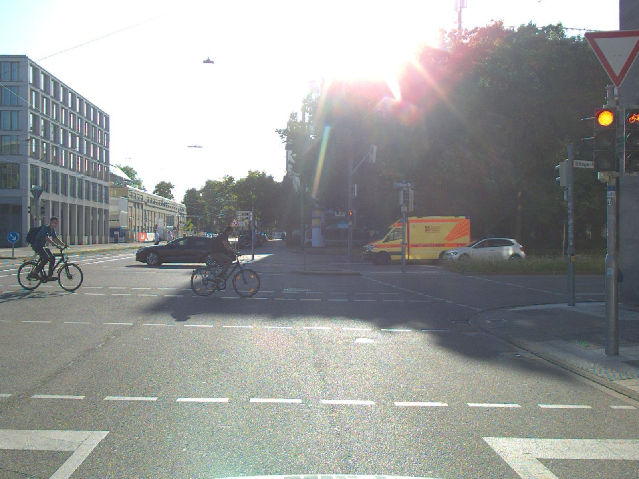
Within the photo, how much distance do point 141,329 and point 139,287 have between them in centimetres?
809

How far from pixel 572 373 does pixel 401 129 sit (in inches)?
1578

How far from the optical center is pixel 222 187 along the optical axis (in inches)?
3075

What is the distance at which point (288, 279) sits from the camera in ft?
72.4

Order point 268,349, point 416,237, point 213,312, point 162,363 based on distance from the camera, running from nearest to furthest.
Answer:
point 162,363, point 268,349, point 213,312, point 416,237

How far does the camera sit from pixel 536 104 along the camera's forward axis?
42.0m

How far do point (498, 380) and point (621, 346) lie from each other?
2859 mm

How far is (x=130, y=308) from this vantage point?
13.4 meters

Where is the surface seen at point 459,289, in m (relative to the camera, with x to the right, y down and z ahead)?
(4.14, 1.41, 19.22)

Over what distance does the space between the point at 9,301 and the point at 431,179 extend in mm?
32821

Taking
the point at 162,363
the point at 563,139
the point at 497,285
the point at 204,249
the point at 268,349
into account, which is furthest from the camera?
the point at 563,139

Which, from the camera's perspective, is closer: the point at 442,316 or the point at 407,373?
the point at 407,373

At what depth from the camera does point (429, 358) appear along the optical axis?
8.79m

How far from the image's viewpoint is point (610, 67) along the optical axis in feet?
28.7

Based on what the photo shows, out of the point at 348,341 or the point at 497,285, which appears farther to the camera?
the point at 497,285

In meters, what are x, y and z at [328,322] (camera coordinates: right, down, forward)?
(0.17, 1.48, 12.05)

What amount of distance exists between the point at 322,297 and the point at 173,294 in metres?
3.84

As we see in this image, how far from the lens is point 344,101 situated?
48973mm

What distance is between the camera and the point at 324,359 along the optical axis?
27.5 feet

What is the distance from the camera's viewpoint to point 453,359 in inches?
343

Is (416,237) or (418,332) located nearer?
(418,332)

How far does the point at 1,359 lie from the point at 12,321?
135 inches

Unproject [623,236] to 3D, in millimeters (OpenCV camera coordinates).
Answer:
(6826, -55, 14691)
